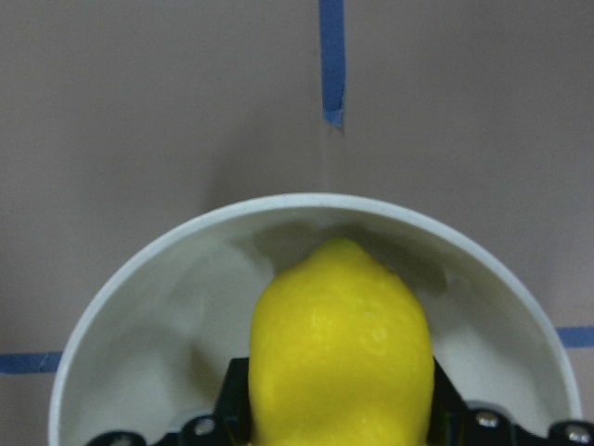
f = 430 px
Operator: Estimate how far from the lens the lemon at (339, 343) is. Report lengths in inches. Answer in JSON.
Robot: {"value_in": 5.1}
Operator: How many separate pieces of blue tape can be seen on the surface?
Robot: Three pieces of blue tape can be seen.
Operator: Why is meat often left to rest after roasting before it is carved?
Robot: Resting helps the meat keep its juices when it is cut.
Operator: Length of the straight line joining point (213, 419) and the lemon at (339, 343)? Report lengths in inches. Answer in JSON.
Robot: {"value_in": 1.6}
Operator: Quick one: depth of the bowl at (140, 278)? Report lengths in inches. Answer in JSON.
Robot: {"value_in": 4.9}
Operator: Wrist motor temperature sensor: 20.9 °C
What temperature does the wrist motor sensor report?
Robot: The wrist motor sensor reports 20.9 °C.
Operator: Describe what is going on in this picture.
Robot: A yellow, lemon-like object sits between the dark fingers of a gripper, above a white bowl. The bowl rests on a dull grey-brown surface marked with blue tape.
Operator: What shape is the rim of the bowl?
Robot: Round and curved
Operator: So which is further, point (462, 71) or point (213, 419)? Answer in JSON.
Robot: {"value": "point (462, 71)"}
